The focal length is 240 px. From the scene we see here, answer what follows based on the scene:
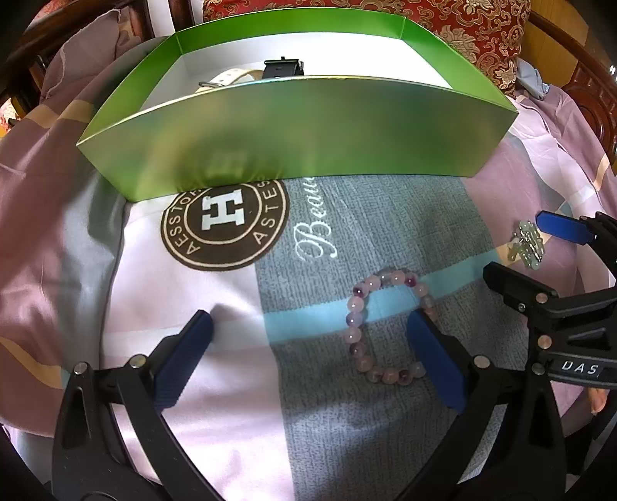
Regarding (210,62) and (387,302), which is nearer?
(387,302)

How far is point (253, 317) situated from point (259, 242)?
0.04 m

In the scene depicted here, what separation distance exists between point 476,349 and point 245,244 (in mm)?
146

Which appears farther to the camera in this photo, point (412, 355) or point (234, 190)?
point (234, 190)

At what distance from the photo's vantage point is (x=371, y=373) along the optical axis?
9.8cm

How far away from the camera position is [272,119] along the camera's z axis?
103mm

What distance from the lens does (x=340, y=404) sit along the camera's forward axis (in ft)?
0.30

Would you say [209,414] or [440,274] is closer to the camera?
[209,414]

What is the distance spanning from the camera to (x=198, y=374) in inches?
3.84

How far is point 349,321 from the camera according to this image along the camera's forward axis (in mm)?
111

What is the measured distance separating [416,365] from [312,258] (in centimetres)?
7.9

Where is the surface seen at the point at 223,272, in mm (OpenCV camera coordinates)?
(-46, 15, 122)

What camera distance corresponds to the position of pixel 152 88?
15.1 cm

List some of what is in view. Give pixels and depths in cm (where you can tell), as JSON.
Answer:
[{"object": "green box", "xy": [309, 135], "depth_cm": 11.6}, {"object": "round brown logo", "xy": [226, 224], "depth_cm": 13.5}, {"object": "black-strapped watch", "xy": [284, 69], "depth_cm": 10.7}, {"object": "pink bead bracelet", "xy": [355, 329]}]

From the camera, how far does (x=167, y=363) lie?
6.4 cm

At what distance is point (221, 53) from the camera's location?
201 millimetres

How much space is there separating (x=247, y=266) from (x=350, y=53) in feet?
0.90

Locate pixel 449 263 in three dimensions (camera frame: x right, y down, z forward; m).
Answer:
(0.083, 0.011, 0.123)
